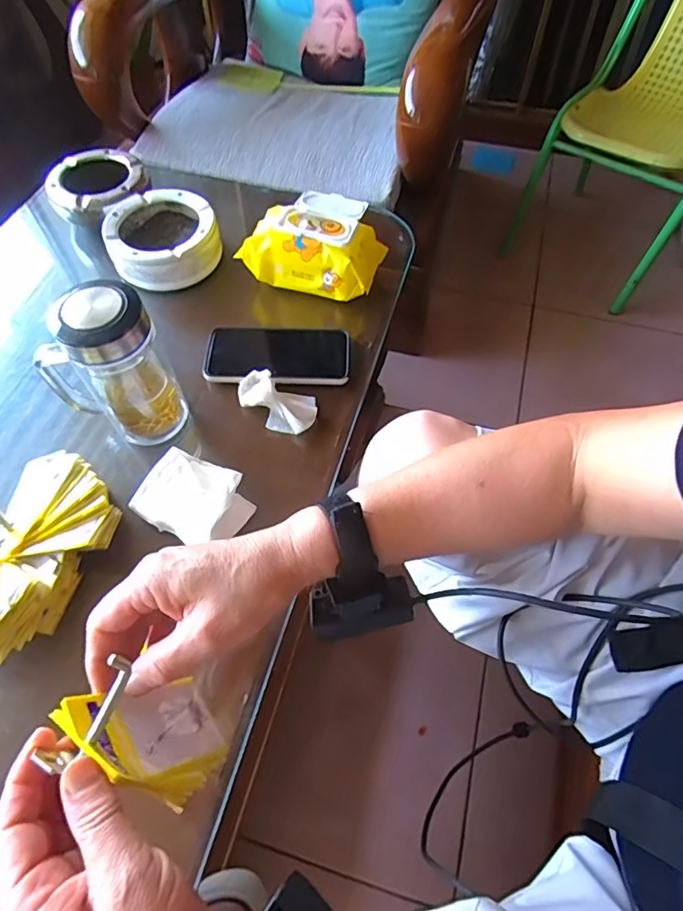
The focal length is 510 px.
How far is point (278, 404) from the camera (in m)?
0.54
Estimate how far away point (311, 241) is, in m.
0.62
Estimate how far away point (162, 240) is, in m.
0.65
